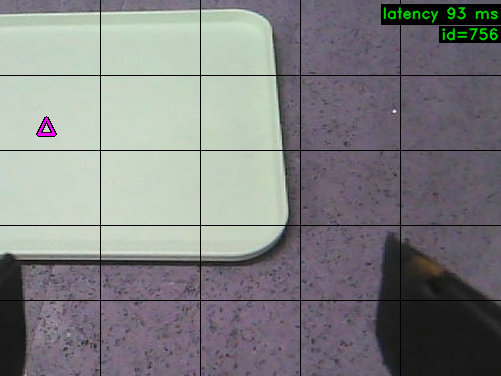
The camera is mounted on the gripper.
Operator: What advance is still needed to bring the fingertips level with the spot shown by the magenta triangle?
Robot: Approximately 311 millimetres
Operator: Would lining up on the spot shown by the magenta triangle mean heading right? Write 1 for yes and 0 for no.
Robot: 0
